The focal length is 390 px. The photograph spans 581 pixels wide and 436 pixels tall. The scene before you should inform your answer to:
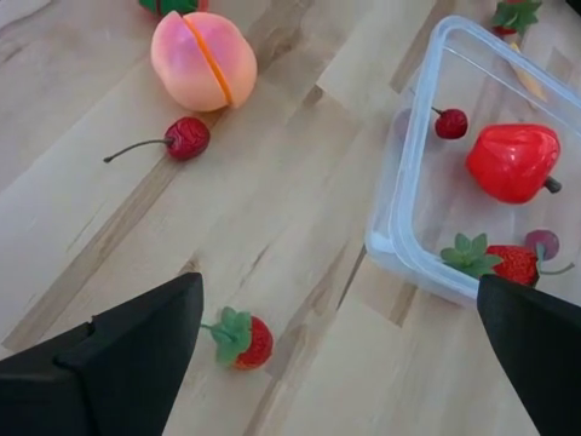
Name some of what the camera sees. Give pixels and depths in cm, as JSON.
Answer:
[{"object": "stemmed cherry", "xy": [185, 137], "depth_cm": 21.1}, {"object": "small strawberry", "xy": [243, 342], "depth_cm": 18.8}]

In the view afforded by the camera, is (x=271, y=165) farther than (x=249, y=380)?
Yes

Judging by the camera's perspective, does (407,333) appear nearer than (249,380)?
No

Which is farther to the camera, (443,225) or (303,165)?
(443,225)

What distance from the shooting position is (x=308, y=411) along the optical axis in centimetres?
20.9

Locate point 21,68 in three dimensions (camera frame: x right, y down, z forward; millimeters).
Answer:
(-138, -77, 206)

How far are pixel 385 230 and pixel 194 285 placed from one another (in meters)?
0.18

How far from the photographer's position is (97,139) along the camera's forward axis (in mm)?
210

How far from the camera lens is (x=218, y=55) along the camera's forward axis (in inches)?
7.90

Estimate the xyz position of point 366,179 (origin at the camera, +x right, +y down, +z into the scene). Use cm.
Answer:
(5.1, -2.6, 26.4)

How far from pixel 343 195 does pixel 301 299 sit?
7.3 centimetres

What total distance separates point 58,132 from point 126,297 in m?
0.09

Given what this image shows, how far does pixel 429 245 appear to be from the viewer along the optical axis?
266 mm

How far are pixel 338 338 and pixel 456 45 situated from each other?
19.8 cm

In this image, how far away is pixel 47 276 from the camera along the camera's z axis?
0.608 feet

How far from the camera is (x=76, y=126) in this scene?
20.8cm

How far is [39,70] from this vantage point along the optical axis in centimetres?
20.9

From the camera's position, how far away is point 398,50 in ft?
1.02
